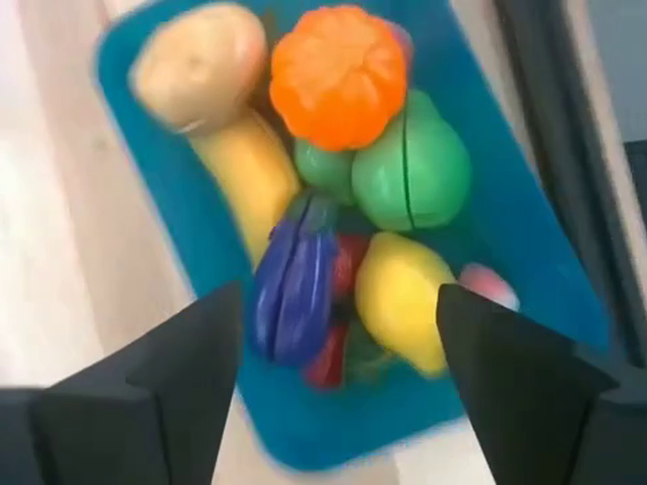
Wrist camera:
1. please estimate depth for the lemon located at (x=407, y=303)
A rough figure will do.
17 cm
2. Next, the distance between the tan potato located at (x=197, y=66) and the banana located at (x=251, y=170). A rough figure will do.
5 cm
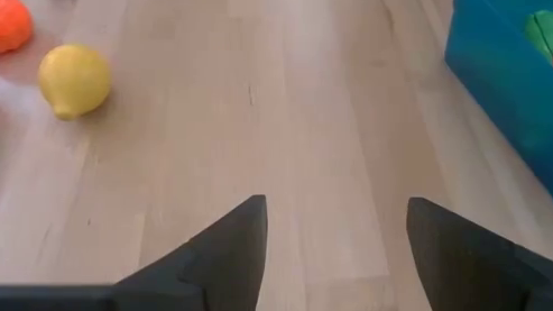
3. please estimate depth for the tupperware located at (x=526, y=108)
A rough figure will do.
22 cm
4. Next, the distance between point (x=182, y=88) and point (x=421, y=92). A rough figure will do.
18 cm
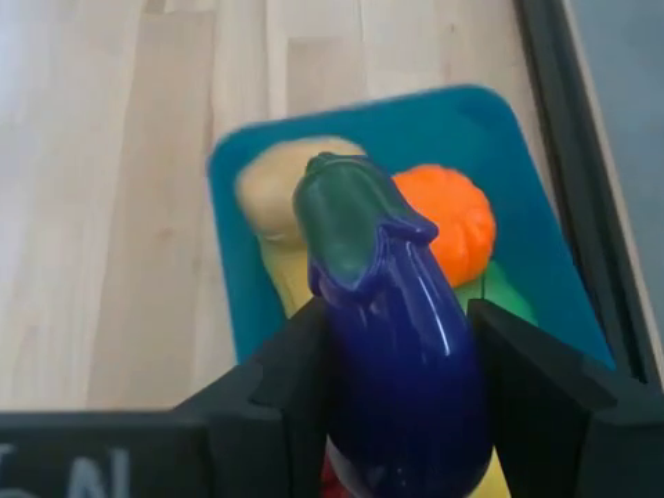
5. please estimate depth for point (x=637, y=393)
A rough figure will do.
6 cm
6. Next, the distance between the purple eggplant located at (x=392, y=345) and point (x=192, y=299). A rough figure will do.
17 cm
